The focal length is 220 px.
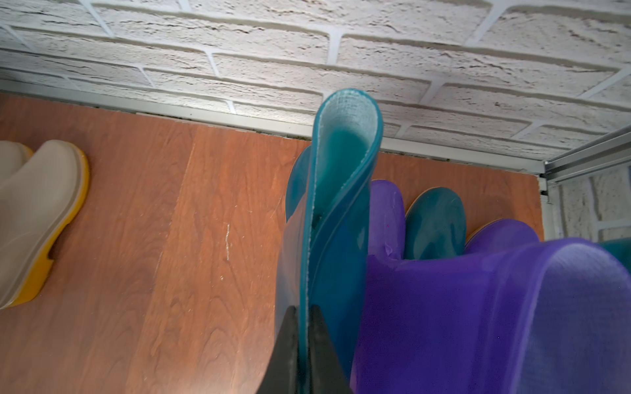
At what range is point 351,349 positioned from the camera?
0.442 feet

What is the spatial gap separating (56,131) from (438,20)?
60.4cm

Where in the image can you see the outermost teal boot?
(341, 211)

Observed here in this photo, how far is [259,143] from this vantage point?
1.264 feet

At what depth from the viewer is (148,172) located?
37.6cm

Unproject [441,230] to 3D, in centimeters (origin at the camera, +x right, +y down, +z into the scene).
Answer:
(18.1, 4.6, 29.2)

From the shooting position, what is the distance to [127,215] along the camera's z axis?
1.181 feet

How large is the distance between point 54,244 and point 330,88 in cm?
48.6

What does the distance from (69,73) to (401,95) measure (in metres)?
0.558

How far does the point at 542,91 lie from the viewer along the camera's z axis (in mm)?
262

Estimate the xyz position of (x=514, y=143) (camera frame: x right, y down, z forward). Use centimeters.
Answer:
(34.3, -7.5, 36.0)

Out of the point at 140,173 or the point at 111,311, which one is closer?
the point at 111,311

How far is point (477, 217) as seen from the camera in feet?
1.170

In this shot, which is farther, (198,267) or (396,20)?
(198,267)

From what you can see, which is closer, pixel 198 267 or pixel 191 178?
pixel 198 267

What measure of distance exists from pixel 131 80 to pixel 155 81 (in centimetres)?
4.5

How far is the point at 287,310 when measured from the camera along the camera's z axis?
87 millimetres

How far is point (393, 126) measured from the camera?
14.60 inches
